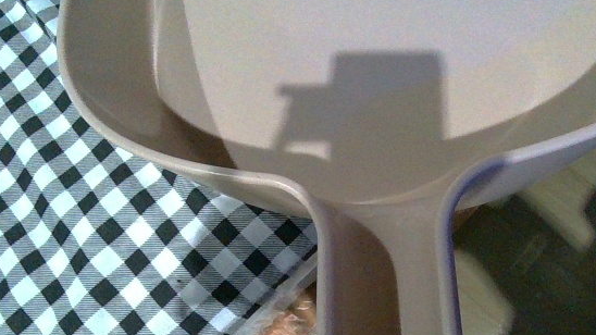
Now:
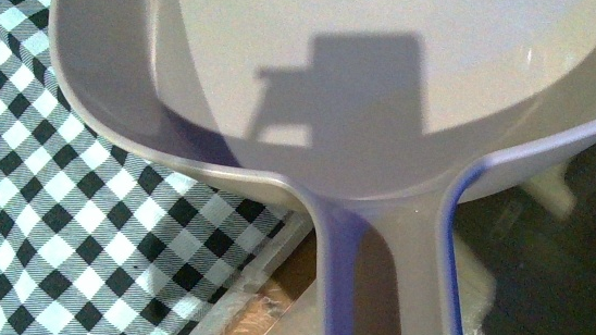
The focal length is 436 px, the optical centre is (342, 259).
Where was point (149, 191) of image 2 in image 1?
[196, 212]
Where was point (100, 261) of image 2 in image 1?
[146, 273]
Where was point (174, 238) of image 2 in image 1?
[216, 256]
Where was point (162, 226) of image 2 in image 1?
[205, 244]
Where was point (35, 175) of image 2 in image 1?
[92, 190]
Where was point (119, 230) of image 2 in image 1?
[165, 245]
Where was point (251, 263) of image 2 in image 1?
[284, 283]
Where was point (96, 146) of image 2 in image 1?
[149, 166]
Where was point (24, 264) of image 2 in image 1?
[77, 272]
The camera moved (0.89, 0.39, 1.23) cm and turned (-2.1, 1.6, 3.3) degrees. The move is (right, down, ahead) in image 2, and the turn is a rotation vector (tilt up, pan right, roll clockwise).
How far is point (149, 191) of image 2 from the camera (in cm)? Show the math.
In image 1: (196, 212)
Lens distortion: small
With the camera's turn undone = (196, 212) rotated by (2.1, -1.6, -3.3) degrees = (179, 204)
Disparity in x = 179 - 149 = 30 px
Pixels from centre = 179 - 342 = -163 px
Depth = (focal length · move right - pixels from centre · move ahead) / disparity = (436 · 0.89 - (-163) · 1.23) / 30 = (388.04 - (-200.49)) / 30 = 588.53 / 30 = 19.6 cm
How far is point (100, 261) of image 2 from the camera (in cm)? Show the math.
In image 1: (146, 273)
Lens distortion: small
With the camera's turn undone = (146, 273) rotated by (2.1, -1.6, -3.3) degrees = (132, 269)
Disparity in x = 132 - 100 = 32 px
Pixels from centre = 132 - 342 = -210 px
Depth = (focal length · move right - pixels from centre · move ahead) / disparity = (436 · 0.89 - (-210) · 1.23) / 32 = (388.04 - (-258.3)) / 32 = 646.34 / 32 = 20.2 cm
